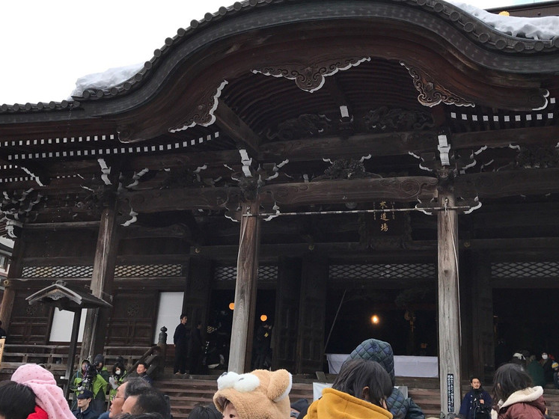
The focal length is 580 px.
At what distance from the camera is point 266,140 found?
1044 cm

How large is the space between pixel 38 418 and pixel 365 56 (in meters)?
6.50

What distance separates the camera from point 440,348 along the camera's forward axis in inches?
343

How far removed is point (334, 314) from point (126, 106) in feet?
27.9

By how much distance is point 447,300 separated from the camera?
8796 mm

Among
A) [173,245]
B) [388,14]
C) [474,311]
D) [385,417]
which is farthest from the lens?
[173,245]

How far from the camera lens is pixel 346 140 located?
9903 millimetres

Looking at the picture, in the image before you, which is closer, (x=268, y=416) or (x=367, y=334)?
(x=268, y=416)

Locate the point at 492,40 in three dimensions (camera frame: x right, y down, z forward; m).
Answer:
(2.80, -2.23, 7.48)

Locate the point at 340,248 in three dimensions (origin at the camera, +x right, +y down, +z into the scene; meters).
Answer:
(1.40, 0.89, 13.26)

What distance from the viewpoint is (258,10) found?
27.3 feet

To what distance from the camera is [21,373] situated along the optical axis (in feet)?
11.0

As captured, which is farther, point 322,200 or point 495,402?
point 322,200

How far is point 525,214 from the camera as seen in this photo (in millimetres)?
11878

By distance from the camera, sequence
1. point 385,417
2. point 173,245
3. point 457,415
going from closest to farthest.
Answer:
point 385,417
point 457,415
point 173,245

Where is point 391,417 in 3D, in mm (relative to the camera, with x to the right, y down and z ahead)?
(446, 829, 2334)

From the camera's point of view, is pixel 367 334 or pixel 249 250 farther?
pixel 367 334

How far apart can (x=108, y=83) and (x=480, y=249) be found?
8061mm

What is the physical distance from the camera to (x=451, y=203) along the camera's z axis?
923cm

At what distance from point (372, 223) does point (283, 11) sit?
601 centimetres

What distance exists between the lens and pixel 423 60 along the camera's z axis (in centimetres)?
804

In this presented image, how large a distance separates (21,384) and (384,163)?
8.76 metres

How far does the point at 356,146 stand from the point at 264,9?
2797 millimetres
